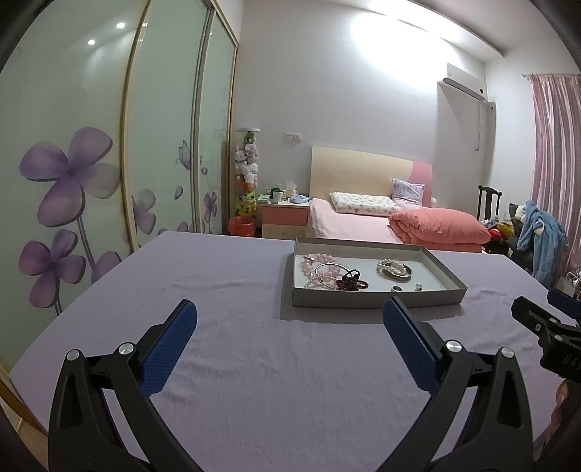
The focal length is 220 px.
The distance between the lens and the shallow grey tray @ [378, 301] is 0.32 m.
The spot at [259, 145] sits 2.25 m from the camera.
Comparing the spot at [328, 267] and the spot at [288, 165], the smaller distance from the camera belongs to the spot at [328, 267].
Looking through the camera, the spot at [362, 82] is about 1.98 m away.
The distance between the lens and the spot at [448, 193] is 2.36 m.
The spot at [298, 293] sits 0.32 m from the camera.
